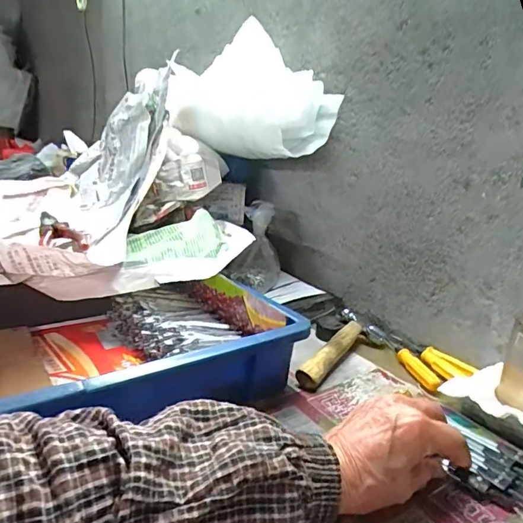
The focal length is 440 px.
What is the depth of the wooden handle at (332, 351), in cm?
50.7
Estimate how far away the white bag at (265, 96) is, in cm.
63.9
